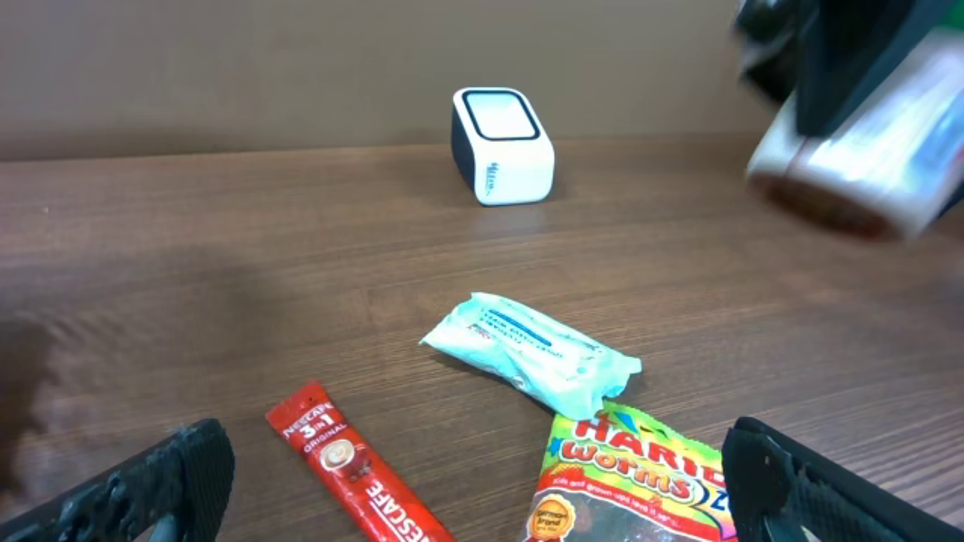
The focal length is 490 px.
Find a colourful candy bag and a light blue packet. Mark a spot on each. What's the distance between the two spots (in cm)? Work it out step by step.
Colourful candy bag: pixel (630, 488), depth ≈ 24.0 cm
Light blue packet: pixel (500, 336), depth ≈ 32.2 cm
Gap across the image ≈ 8.9 cm
Depth gap = 32.2 - 24.0 = 8.2 cm
Distance = sqrt(gap across the image^2 + depth gap^2) = sqrt(8.9^2 + 8.2^2) = 12.1 cm
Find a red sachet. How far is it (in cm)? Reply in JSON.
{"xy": [389, 512], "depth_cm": 23.7}
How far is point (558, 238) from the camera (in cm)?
47.8
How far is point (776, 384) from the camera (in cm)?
34.7
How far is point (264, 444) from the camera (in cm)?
27.0
